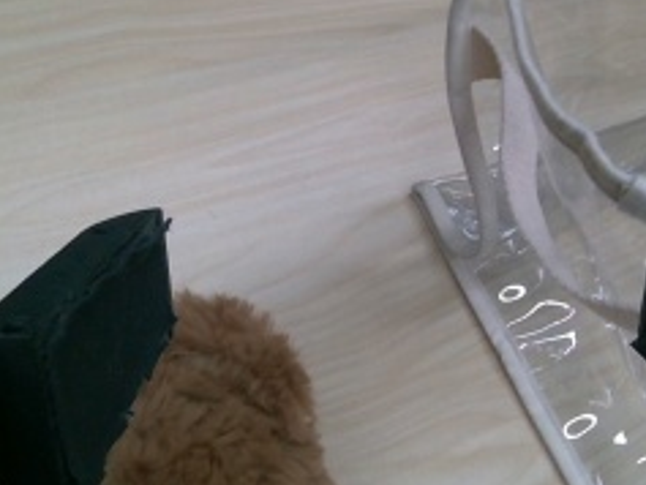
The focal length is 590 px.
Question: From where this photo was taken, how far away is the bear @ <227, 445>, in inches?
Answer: 6.7 in

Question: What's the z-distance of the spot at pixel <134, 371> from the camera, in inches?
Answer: 3.3 in

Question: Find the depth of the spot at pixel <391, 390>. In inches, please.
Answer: 11.0 in

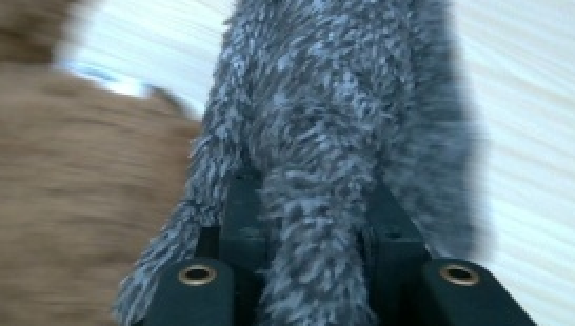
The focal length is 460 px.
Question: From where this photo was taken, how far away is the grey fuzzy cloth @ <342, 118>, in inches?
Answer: 3.7 in

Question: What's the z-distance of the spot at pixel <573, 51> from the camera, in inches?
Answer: 13.9 in

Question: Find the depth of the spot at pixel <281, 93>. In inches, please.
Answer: 3.8 in

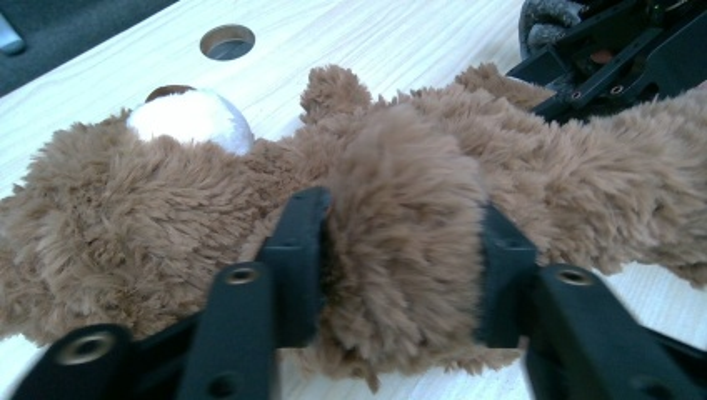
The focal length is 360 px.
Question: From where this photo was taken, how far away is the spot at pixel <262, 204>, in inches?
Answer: 5.0 in

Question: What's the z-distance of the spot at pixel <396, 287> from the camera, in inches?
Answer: 3.4 in

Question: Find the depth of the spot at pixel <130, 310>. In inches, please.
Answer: 4.1 in

